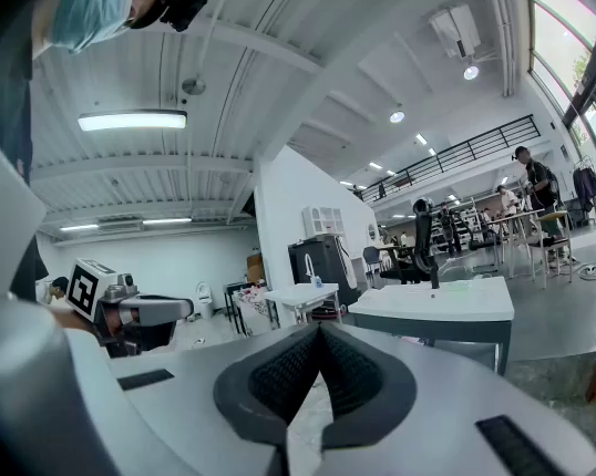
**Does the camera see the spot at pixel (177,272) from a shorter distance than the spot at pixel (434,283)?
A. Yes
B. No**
B

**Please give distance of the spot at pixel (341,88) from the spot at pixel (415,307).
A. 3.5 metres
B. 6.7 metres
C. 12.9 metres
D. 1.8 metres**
B

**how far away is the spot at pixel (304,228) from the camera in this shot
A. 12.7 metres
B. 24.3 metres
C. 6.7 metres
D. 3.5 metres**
D

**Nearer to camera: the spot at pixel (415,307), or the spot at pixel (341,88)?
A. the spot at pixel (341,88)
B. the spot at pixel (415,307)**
B

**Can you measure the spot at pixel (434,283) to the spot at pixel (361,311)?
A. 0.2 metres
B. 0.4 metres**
B

